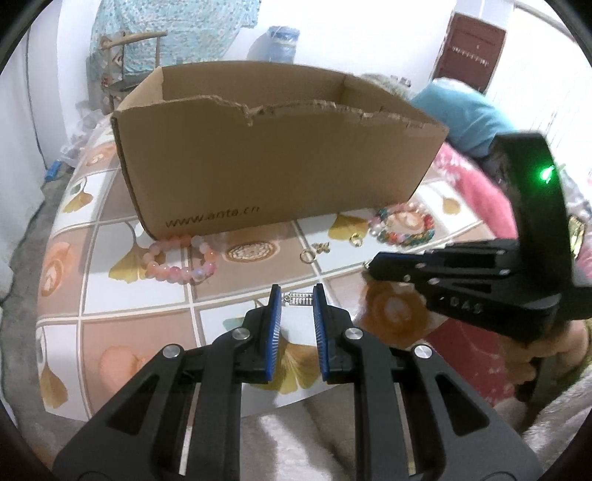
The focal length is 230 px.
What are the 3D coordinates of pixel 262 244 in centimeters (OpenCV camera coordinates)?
(-2.9, 0.8, 18.7)

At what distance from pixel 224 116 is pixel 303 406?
17.7 cm

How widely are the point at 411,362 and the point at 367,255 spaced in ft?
0.466

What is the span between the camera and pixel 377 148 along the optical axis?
0.176 m

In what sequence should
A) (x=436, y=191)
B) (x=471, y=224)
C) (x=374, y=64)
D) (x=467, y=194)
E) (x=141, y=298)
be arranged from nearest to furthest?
1. (x=141, y=298)
2. (x=471, y=224)
3. (x=436, y=191)
4. (x=467, y=194)
5. (x=374, y=64)

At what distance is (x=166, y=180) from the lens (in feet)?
0.414

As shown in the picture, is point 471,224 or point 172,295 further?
point 471,224

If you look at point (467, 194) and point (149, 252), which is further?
point (467, 194)

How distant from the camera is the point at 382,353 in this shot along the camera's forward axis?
6.6cm

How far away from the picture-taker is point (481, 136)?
1.191ft

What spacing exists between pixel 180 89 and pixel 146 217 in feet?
0.716

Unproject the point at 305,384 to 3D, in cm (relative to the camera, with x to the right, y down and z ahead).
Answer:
(0.5, 9.3, 12.0)

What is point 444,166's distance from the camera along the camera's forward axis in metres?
0.389

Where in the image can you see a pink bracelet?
[177,259]

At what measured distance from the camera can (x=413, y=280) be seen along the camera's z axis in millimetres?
142

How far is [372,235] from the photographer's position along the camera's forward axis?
0.220m

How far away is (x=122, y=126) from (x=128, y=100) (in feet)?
0.093

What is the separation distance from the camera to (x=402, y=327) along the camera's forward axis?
0.157 meters
